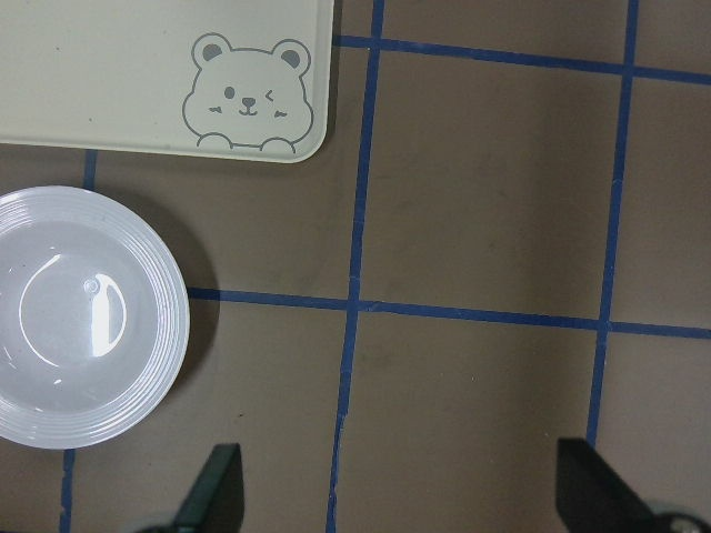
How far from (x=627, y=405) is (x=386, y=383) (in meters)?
0.236

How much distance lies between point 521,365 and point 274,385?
0.234m

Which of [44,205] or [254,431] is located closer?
[44,205]

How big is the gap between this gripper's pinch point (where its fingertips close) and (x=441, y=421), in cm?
34.7

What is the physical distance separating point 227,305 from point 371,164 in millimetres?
186

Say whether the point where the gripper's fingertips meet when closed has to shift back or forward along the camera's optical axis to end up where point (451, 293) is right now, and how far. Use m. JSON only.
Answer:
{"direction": "forward", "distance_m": 0.324}

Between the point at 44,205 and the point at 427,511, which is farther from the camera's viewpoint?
the point at 427,511

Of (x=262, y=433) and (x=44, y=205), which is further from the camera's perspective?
(x=262, y=433)

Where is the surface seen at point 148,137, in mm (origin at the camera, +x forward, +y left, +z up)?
(462, 193, 114)

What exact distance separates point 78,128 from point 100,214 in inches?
3.48

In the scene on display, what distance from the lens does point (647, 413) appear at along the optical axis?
0.497m

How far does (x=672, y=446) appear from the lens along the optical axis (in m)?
0.500

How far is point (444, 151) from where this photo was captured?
477mm

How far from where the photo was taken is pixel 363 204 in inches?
18.72

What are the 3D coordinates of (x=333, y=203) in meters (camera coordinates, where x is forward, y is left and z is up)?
(0.474, 0.026, 0.055)

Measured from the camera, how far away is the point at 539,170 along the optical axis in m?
0.482

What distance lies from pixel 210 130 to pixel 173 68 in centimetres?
6.4

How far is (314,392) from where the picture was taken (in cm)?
48.1

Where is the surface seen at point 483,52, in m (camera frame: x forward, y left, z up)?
(0.475, -0.113, 0.195)

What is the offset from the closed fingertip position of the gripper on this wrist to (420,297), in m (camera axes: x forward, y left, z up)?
(0.322, -0.044, 0.028)

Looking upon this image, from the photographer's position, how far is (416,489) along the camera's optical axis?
48.9 cm

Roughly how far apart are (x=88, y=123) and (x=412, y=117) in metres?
0.293

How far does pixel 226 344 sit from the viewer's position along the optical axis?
475 mm

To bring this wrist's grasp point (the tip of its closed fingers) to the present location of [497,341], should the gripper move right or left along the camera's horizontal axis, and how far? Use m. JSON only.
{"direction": "right", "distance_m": 0.117}

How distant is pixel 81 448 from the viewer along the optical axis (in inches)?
18.61
